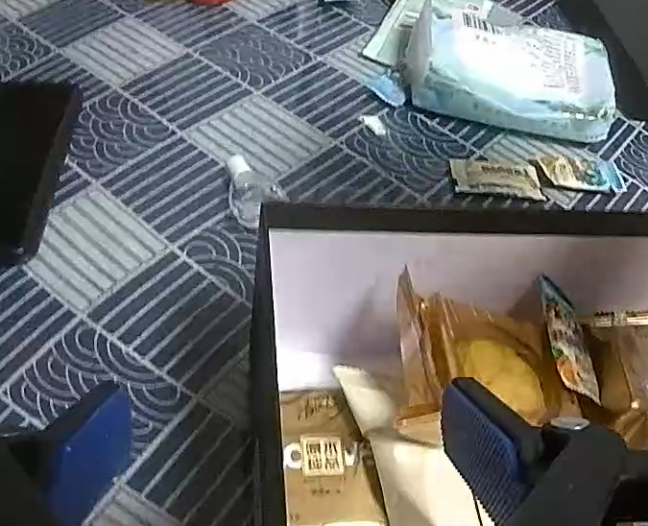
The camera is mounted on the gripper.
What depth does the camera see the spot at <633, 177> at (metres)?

Approximately 0.515 metres

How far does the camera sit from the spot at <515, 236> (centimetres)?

Approximately 31.4 centimetres

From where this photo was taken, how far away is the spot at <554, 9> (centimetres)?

Approximately 67.1 centimetres

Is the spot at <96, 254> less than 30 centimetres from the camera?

No

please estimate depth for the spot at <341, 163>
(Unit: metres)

Approximately 0.480 metres

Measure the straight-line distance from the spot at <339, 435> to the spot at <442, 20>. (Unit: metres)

Approximately 0.342 metres

